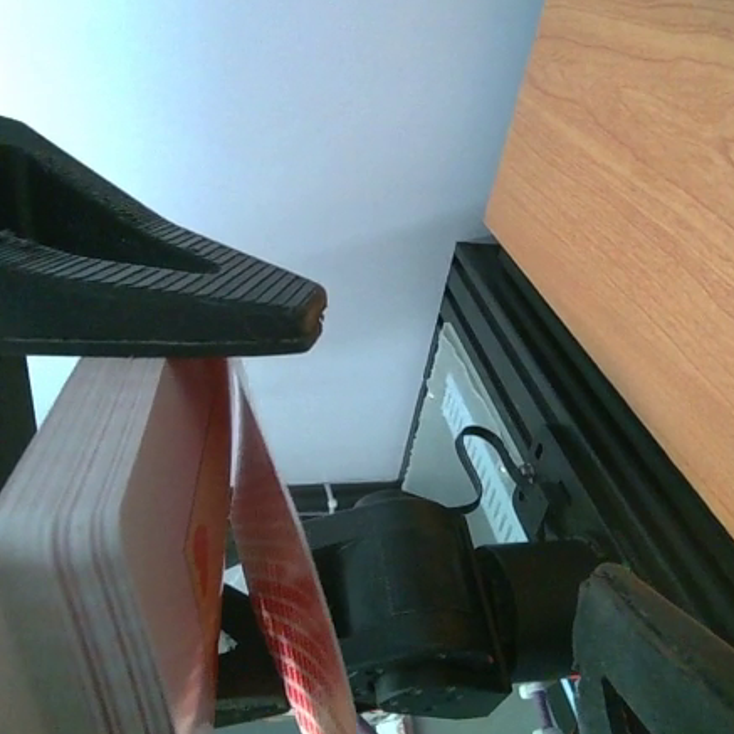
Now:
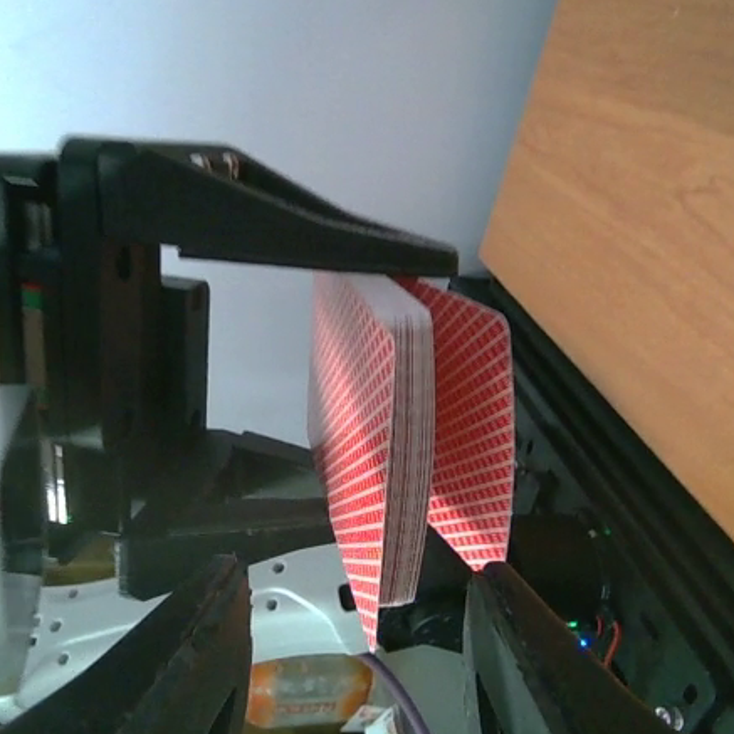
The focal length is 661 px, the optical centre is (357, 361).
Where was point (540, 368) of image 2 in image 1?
[554, 358]
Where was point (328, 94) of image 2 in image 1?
[301, 36]
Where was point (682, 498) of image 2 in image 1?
[721, 533]
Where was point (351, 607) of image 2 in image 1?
hidden
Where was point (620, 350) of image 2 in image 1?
[645, 344]
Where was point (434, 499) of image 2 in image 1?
[296, 688]
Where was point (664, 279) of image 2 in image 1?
[701, 257]
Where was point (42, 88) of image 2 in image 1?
out of view
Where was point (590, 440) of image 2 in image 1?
[609, 449]
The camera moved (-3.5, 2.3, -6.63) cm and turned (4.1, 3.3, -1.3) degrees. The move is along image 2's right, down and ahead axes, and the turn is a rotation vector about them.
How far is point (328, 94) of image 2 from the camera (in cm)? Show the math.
Same point in image 1: (301, 36)
Lens distortion: small
With the camera's turn undone = (301, 36) rotated by (-4.1, -3.3, 1.3) degrees = (272, 90)
Shift in x = 272 − 328 = -56 px
Pixels from centre = 272 − 357 = -85 px
Depth = (focal length × move right − pixels from centre × move ahead) / shift = (661 × (-3.5) − (-85) × (-6.63)) / (-56) = (-2313.5 − 563.55) / (-56) = -2877.05 / (-56) = 51.4 cm
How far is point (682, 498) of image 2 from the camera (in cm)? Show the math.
Same point in image 1: (721, 533)
Lens distortion: small
With the camera's turn undone = (721, 533) rotated by (-4.1, -3.3, 1.3) degrees = (676, 586)
Shift in y = 586 − 498 = 88 px
Pixels from centre = 586 − 361 = 225 px
Depth = (focal length × move down − pixels from centre × move ahead) / shift = (661 × 2.3 − 225 × (-6.63)) / 88 = (1520.3 − (-1491.75)) / 88 = 3012.05 / 88 = 34.2 cm
